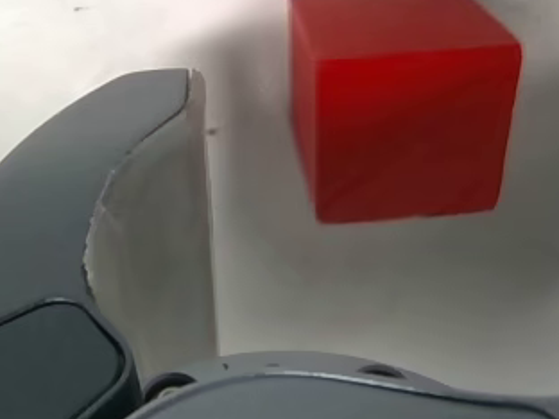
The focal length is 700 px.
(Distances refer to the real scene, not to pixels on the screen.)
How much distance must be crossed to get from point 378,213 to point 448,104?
0.092 feet

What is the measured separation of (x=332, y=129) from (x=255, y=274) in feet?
0.278

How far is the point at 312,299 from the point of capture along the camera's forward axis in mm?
225

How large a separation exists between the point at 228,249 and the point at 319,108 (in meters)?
0.081

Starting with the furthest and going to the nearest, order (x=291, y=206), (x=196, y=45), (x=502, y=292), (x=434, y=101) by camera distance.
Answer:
(x=502, y=292) > (x=291, y=206) > (x=196, y=45) > (x=434, y=101)

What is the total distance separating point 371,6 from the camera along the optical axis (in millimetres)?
155

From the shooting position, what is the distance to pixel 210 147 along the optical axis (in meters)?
0.187

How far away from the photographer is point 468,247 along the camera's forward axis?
0.718 ft

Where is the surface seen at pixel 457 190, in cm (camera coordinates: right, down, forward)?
(3.7, -0.4, 15.3)

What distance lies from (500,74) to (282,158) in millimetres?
69

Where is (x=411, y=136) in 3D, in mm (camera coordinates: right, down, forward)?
(26, -15, 144)

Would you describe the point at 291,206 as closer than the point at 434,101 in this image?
No

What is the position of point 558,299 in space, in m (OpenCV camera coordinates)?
(0.088, 0.028, 0.237)

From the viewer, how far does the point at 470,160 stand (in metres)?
0.149

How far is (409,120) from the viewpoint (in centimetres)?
14.2

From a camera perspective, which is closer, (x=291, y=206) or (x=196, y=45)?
(x=196, y=45)

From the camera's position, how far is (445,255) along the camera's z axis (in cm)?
22.0

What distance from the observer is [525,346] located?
0.816 feet

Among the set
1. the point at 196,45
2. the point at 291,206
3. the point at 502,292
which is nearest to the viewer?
the point at 196,45

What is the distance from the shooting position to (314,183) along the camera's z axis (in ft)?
0.486
